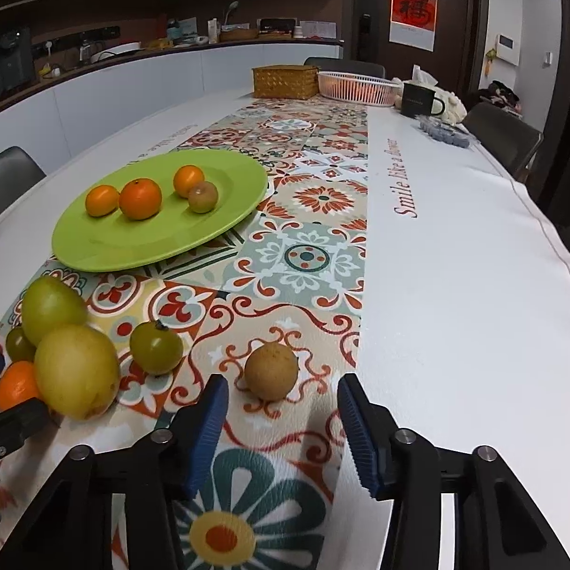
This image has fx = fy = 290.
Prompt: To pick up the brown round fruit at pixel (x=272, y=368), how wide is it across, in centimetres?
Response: It's about 2.4 centimetres across.

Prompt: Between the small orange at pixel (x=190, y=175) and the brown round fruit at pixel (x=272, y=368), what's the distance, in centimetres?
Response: Around 20.5 centimetres.

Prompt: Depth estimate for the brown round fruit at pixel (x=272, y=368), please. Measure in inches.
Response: It's about 5.0 inches away.

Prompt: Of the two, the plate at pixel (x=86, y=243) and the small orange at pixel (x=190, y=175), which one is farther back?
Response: The small orange, it's more distant.

